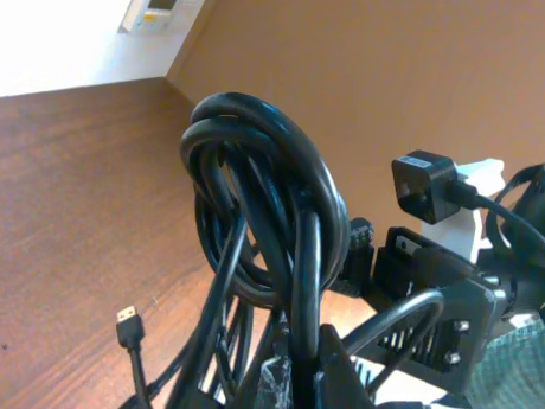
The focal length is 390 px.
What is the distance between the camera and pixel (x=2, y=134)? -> 24.3 in
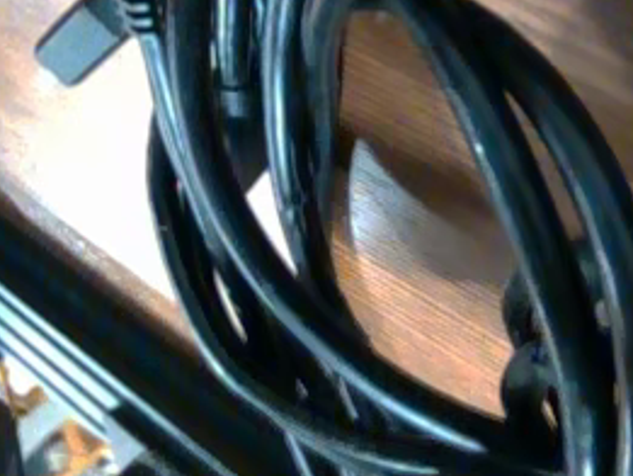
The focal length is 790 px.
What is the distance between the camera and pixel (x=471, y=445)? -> 4.3 in
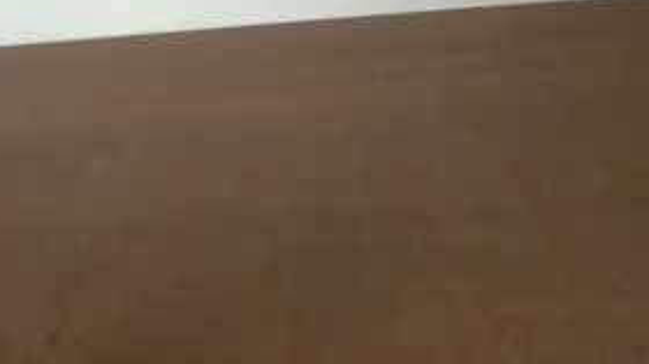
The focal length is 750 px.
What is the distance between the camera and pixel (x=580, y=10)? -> 23.3 in
